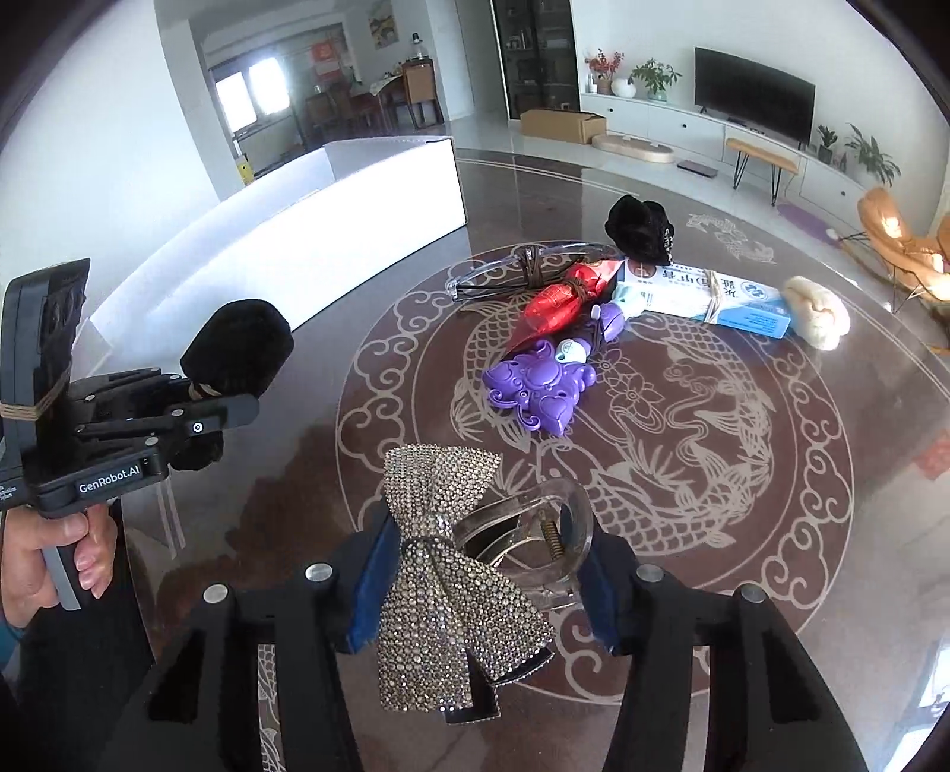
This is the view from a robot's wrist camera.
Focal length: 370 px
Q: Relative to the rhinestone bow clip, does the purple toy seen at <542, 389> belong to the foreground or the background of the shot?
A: the background
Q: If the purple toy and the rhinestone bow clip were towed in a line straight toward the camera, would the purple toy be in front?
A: no
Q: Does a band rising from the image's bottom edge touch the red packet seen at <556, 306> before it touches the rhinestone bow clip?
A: no
